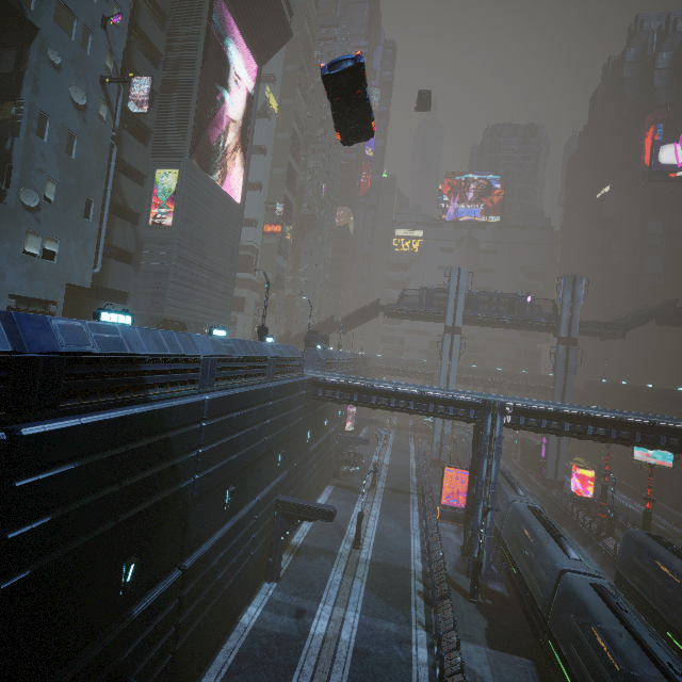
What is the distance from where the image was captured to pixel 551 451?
43031 millimetres

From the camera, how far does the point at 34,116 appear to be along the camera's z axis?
17.0 meters

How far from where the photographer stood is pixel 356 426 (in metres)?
49.5

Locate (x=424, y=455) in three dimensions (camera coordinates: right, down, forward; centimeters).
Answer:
(1180, 1616, 4809)

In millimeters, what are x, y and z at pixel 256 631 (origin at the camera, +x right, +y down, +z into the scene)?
(-4146, 14210, 16688)

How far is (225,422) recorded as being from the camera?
13547 millimetres

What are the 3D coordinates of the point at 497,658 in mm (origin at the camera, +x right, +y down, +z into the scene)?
(7668, 15572, 16750)

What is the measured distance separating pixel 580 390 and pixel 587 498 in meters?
34.6

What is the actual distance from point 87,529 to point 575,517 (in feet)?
138

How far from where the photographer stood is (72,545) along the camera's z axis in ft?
25.0

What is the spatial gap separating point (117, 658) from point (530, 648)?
63.1 feet

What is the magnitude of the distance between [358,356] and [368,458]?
1495 cm

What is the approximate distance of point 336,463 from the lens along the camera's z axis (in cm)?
3769

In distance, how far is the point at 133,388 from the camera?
9.62m

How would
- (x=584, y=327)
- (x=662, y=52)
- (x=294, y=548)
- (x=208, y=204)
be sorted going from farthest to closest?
(x=662, y=52), (x=584, y=327), (x=208, y=204), (x=294, y=548)

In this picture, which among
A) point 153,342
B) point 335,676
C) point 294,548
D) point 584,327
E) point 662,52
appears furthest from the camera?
point 662,52

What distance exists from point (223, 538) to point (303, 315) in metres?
61.3

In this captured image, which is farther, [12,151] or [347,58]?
[12,151]

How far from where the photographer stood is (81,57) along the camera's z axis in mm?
18922

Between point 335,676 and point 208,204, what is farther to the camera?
point 208,204

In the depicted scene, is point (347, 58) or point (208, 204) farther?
point (208, 204)

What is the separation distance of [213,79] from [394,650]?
76.4m

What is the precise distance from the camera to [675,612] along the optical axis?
1966cm
